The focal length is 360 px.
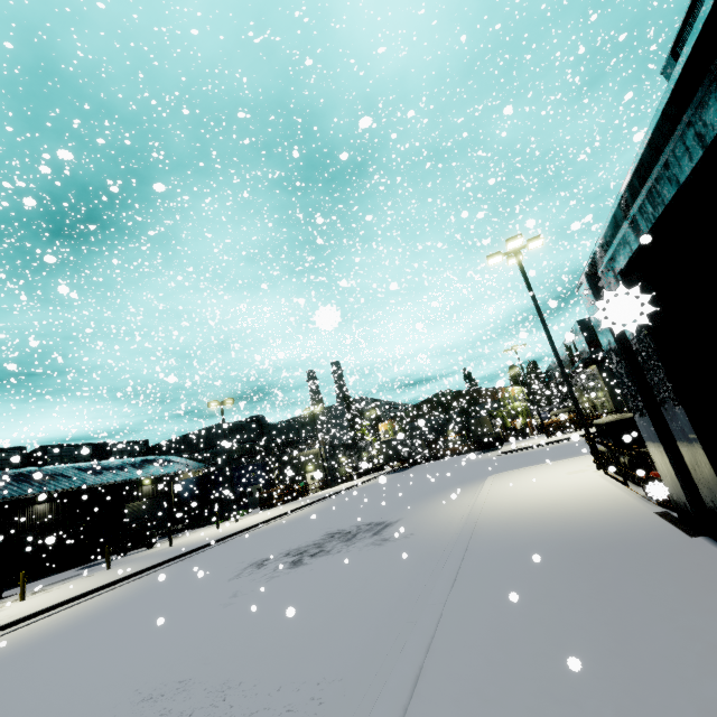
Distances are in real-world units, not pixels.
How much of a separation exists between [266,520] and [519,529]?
20591mm

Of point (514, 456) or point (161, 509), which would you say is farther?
point (161, 509)

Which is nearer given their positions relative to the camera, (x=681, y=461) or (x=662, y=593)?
(x=662, y=593)

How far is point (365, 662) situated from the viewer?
506 cm

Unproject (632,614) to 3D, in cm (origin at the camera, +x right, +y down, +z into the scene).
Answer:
(320, 299, 419)

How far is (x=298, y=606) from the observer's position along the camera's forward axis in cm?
785

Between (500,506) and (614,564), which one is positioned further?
(500,506)

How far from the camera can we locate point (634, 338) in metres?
6.49

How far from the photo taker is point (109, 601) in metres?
13.0

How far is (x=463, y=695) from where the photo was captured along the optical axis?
3.58 meters

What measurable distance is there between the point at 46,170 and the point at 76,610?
1543cm

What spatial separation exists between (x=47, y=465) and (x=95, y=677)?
36.5 metres

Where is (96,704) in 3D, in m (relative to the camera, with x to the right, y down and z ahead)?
(-4.20, 5.55, 5.76)

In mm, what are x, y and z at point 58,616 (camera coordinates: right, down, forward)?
(-10475, 9026, 12531)

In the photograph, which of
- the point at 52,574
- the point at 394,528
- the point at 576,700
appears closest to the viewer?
the point at 576,700

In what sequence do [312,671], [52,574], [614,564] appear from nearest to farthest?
[312,671] → [614,564] → [52,574]

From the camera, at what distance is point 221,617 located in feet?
27.4

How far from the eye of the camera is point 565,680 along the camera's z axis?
3.43 meters

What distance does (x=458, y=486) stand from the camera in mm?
20031

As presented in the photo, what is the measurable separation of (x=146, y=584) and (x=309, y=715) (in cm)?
1381

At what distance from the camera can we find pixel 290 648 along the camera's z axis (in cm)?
605

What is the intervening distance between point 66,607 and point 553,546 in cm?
1709

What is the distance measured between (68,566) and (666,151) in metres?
37.8
